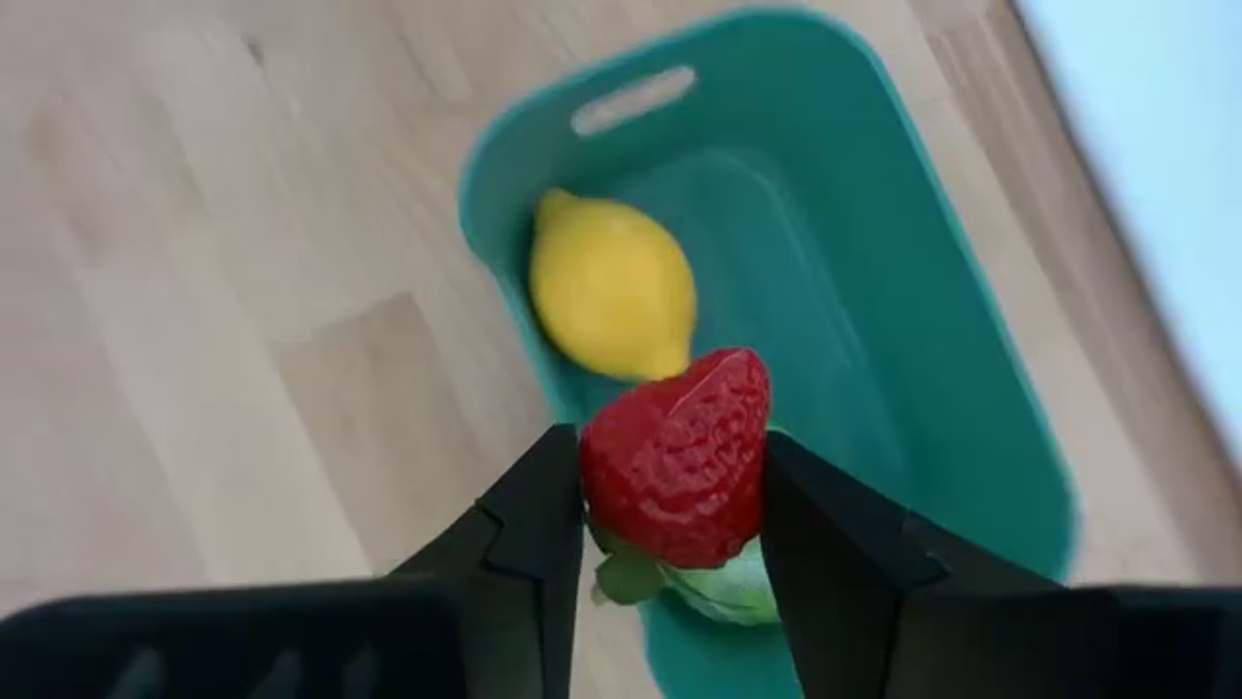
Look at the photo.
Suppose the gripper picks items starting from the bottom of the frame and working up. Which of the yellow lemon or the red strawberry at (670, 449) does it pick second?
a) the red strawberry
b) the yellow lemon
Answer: b
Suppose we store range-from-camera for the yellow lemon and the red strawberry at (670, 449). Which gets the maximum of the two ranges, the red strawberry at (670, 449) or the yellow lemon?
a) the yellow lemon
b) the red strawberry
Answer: a
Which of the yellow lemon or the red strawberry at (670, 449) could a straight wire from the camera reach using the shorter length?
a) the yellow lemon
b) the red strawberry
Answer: b
